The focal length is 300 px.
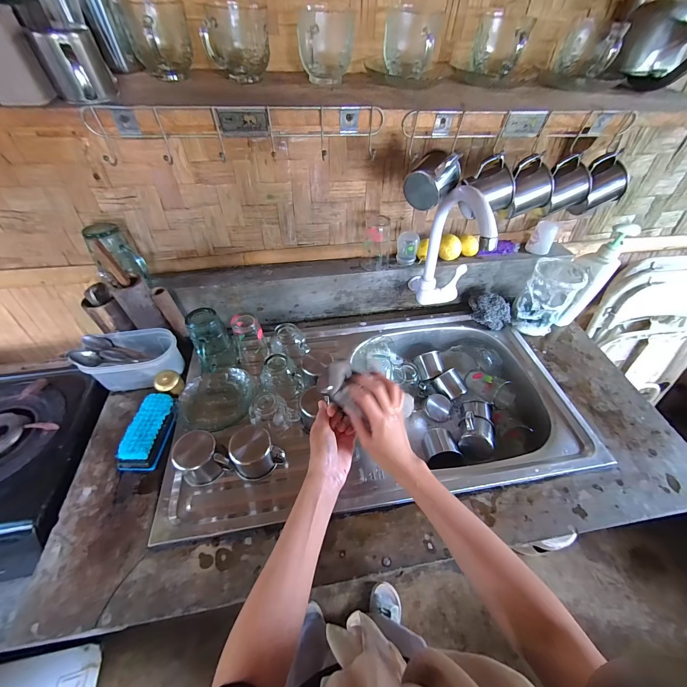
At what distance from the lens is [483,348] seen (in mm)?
737

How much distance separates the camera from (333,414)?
1.397ft

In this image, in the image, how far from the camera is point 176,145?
535mm

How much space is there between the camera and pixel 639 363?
90.3cm

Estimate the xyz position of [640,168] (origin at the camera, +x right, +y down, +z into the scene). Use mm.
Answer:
(713, -421, 713)

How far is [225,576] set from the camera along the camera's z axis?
0.406m

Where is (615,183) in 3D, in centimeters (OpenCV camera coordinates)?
(44.8, -26.4, 49.1)

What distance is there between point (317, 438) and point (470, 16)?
28.01 inches

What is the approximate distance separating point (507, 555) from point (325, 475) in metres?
0.217

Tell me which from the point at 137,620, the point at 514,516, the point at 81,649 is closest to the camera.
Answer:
the point at 137,620

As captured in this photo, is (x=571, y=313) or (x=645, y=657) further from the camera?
(x=645, y=657)

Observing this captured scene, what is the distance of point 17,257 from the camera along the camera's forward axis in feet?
1.981

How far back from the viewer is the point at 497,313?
702 mm

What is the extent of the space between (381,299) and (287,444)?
40.5 cm

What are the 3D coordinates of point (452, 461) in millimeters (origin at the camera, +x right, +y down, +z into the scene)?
(216, 233, 589)

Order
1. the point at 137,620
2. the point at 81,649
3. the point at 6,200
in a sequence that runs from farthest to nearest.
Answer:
the point at 81,649
the point at 6,200
the point at 137,620

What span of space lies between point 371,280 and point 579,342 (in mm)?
515

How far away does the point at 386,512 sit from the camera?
461mm

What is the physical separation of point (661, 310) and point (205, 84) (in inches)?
56.75

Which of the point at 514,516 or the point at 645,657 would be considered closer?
the point at 514,516

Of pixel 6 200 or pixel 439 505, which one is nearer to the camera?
pixel 439 505

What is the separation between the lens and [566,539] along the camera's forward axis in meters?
1.029

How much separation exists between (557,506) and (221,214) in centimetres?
81.7
